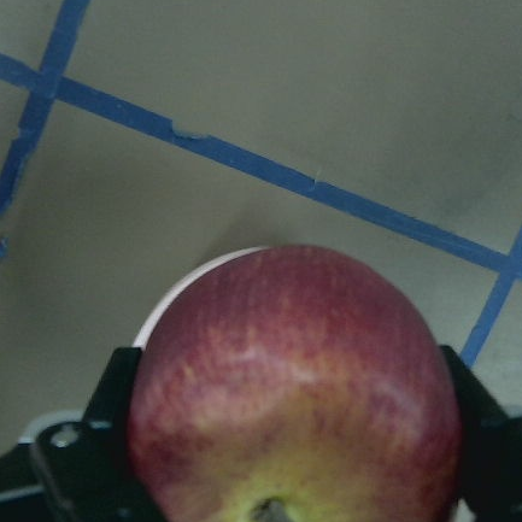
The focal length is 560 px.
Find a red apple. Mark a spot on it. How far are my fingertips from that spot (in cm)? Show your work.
Where the fingertips would meet: at (280, 372), depth ≈ 15.9 cm
Red apple: at (293, 400), depth ≈ 10.3 cm
Forward = object depth − fingertip depth = 10.3 − 15.9 = -5.6 cm
Right of the fingertips ≈ -0.2 cm
Down from the fingertips ≈ -0.8 cm
Straight-line distance = √(forward² + right² + down²) = √((-5.6)² + (-0.2)² + (-0.8)²) = 5.7 cm
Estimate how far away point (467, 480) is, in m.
0.120
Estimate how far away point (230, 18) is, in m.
0.248
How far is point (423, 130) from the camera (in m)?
0.274
